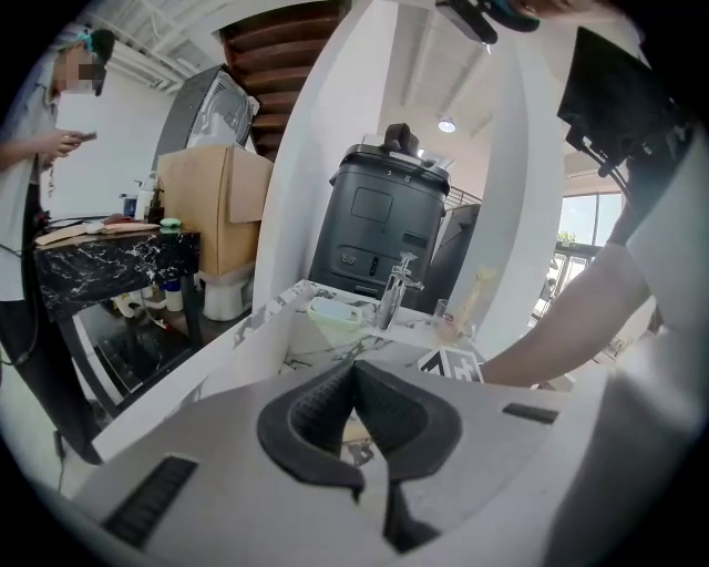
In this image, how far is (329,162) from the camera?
0.905 meters

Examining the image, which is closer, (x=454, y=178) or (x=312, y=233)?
(x=312, y=233)

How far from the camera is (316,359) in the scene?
1.219 feet

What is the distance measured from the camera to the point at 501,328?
16.69 inches

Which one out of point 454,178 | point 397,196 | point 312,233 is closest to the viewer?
point 397,196

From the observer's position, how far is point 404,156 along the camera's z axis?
1.792ft

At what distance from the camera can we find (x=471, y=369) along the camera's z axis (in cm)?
18.0

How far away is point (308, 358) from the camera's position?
0.372m

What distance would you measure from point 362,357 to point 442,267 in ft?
2.885

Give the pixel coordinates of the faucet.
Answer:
(398, 291)

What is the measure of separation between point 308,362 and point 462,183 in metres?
6.943

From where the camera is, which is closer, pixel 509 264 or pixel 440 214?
pixel 509 264

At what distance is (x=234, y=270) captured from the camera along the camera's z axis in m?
0.622

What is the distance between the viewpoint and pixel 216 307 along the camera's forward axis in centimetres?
81.5

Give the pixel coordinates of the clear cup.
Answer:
(445,317)

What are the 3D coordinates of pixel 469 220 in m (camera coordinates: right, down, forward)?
(0.640, -0.327, 0.788)

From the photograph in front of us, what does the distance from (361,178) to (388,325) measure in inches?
23.42

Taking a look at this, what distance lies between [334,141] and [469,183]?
6.275 m

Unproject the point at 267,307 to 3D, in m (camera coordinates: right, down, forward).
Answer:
(-0.141, 0.045, 0.255)

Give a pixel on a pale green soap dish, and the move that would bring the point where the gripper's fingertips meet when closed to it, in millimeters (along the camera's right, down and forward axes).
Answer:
(331, 312), offset (-54, 17, 241)
